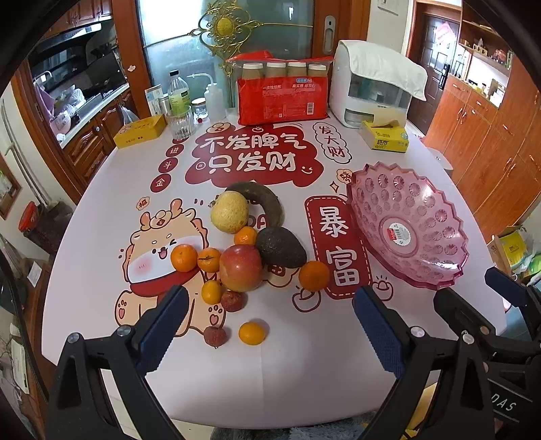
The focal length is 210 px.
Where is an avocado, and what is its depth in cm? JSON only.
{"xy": [279, 248], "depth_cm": 29.6}
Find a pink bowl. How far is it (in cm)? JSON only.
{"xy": [410, 228], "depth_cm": 36.1}
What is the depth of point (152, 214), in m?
0.389
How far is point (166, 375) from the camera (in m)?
0.223
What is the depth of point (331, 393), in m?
0.213
